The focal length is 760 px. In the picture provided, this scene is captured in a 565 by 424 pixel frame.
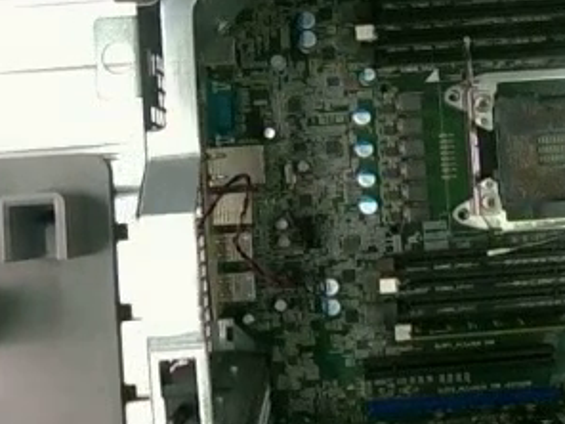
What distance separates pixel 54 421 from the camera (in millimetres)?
377

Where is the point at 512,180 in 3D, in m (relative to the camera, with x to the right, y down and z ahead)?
(0.108, -0.015, 0.349)

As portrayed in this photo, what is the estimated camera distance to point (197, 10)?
22.7 centimetres

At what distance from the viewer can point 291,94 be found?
357mm

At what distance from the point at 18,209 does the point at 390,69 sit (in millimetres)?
181

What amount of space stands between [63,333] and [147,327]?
0.18 metres

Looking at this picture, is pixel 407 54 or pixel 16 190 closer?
pixel 407 54

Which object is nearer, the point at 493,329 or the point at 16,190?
the point at 493,329

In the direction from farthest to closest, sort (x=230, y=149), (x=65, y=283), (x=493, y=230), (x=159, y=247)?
(x=65, y=283) > (x=493, y=230) > (x=230, y=149) > (x=159, y=247)

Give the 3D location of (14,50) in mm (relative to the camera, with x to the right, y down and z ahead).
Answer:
(-133, -80, 381)

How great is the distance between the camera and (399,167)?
1.159 ft

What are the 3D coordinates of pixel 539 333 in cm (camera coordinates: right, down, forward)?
(12.1, 5.7, 35.2)

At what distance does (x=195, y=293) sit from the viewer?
0.680ft

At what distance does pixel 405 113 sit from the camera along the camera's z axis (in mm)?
352

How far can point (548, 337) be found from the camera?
0.35 meters

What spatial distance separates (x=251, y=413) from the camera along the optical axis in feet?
0.89

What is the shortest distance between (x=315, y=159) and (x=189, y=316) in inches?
6.41

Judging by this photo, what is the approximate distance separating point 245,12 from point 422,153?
108 millimetres

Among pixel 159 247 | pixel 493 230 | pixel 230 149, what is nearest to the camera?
pixel 159 247

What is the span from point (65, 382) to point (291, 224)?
0.14 meters

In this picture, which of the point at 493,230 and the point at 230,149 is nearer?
the point at 230,149

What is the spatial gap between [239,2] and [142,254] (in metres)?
0.13

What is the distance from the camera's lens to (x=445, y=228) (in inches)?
13.91
